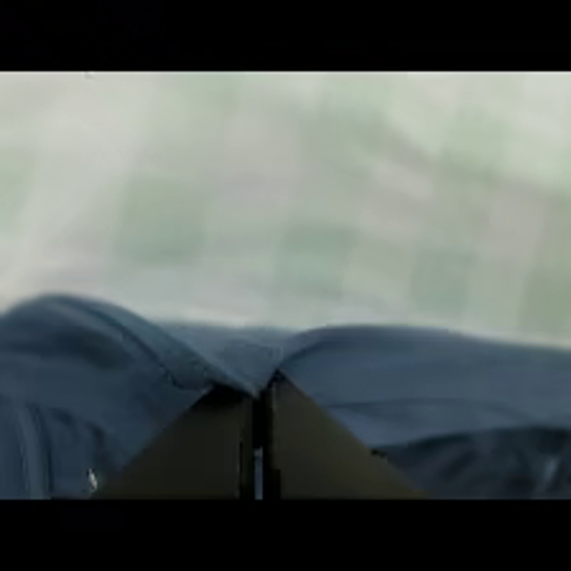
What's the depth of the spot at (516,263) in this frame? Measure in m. The spot at (516,263) sits 0.356 metres from the camera.
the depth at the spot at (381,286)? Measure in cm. The spot at (381,286) appears at a camera distance of 32.7 centimetres.
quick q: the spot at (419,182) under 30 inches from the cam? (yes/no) yes
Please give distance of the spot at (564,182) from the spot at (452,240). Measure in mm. Measured in 3D, the distance from the spot at (564,182) to the spot at (452,240) is 84 millimetres.
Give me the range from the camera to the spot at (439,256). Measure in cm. In this image, the depth of the spot at (439,256) is roughly 33.7 centimetres.
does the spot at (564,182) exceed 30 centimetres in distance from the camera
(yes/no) yes
